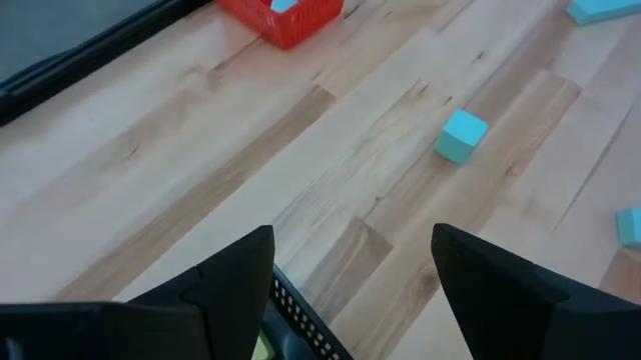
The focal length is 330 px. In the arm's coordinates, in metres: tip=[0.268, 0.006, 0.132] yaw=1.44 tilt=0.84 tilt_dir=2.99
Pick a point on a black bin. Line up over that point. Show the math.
Black bin: pixel (295, 310)
Going straight down, the gripper lands at: (334, 303)
Gap right in the image ≈ -0.026 m
Gap up in the image ≈ -0.009 m
Image right, in the arm's axes = (cos(yaw), sin(yaw)) = (cos(1.44), sin(1.44)) = (0.130, 0.991)
Image up, in the arm's axes = (-sin(yaw), cos(yaw)) = (-0.991, 0.130)
Move = gap right * image right + gap up * image up = -0.026 * (0.130, 0.991) + (-0.009) * (-0.991, 0.130) = (0.006, -0.027) m
Goal = tip + move = (0.268, 0.006) + (0.006, -0.027) = (0.274, -0.021) m
Length of the move = sqrt(0.006^2 + (-0.027)^2) = 0.028 m
Lined up to begin with (within 0.02 m)? 0.028 >= 0.02, so no
